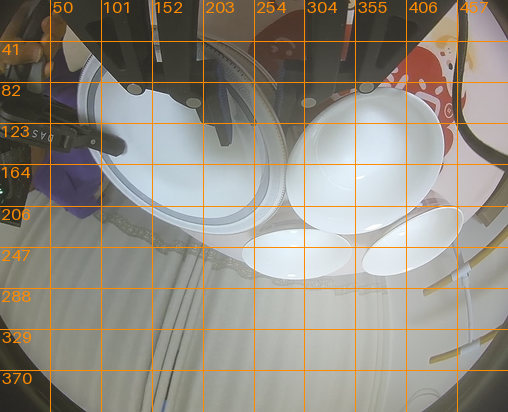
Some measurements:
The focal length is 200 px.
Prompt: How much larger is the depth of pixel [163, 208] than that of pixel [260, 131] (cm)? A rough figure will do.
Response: 10

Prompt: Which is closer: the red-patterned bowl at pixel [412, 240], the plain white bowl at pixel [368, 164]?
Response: plain white bowl

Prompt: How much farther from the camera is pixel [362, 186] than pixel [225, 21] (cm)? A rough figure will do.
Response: 7

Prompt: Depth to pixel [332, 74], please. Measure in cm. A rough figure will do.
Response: 6

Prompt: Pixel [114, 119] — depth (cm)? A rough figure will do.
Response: 17

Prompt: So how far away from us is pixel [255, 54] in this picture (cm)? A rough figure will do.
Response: 15

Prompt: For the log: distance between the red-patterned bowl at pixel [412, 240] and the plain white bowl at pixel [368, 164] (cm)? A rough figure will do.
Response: 15

